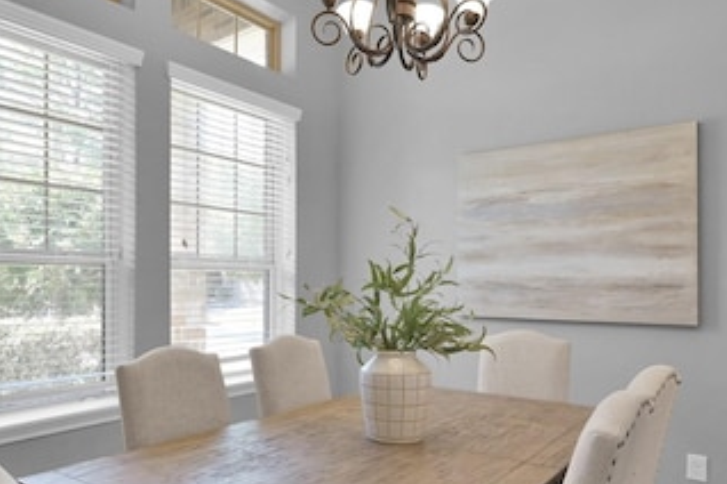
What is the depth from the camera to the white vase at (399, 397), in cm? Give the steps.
Edge pixels: (395, 352), (395, 445)
True size across the view ≈ 26.6 cm
Apparent size = 445 − 352 = 93 px
Focal length ≈ 620 px
Depth = focal length × true size ÷ apparent size = 620 × 26.6 ÷ 93 = 177.3 cm
